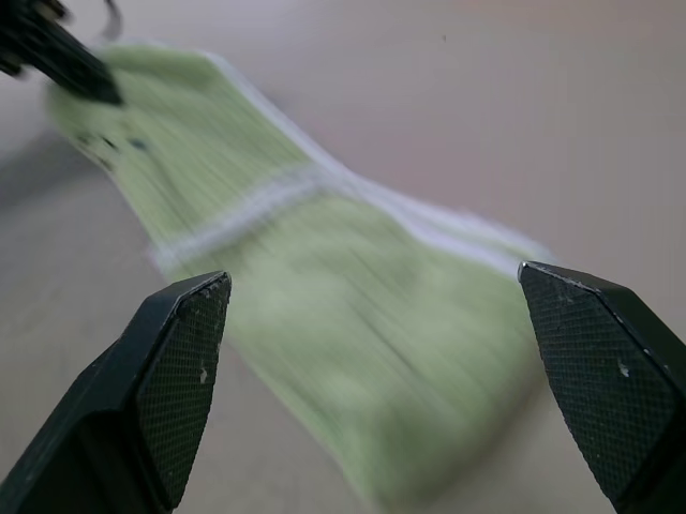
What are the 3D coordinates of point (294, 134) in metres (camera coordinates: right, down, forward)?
(-0.029, -0.083, 0.288)

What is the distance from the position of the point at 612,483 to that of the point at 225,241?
0.198 meters

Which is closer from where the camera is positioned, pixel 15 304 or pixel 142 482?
pixel 142 482

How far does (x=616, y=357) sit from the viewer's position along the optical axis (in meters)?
0.068

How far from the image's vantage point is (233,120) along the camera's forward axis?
29.5 cm

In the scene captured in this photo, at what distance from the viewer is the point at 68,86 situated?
0.885 feet

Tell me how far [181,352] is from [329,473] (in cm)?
10.0

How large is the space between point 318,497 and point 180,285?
0.099 meters

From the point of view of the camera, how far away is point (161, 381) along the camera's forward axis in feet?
0.212

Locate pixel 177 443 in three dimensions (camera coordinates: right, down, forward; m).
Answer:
(-0.027, 0.031, 0.070)

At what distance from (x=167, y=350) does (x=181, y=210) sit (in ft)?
0.650

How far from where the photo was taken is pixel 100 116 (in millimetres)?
282

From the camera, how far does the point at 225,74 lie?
0.309 meters

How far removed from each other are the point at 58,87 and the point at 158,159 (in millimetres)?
84

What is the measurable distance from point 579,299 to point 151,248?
225mm

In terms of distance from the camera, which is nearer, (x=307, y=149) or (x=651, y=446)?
(x=651, y=446)

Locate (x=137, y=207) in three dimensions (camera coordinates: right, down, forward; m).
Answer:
(-0.121, -0.030, 0.256)

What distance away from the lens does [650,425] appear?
6.1 cm

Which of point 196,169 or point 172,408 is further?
point 196,169

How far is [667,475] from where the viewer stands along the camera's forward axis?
0.202 feet

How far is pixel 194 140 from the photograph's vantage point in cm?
28.4
